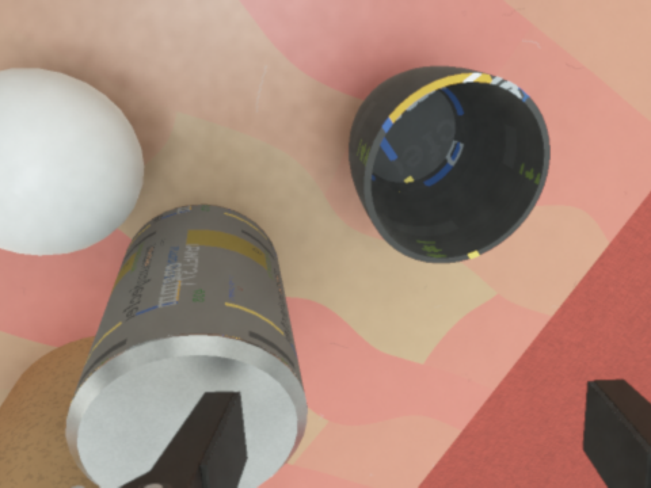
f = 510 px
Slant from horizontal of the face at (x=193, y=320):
90°
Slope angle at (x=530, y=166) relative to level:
89°
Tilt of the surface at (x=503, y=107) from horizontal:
85°
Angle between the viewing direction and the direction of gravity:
28°
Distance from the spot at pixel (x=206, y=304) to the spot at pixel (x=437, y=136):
139 mm
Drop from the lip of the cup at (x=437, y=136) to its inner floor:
62 mm
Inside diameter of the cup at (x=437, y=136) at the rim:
68 mm
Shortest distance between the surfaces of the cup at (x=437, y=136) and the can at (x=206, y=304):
47 mm
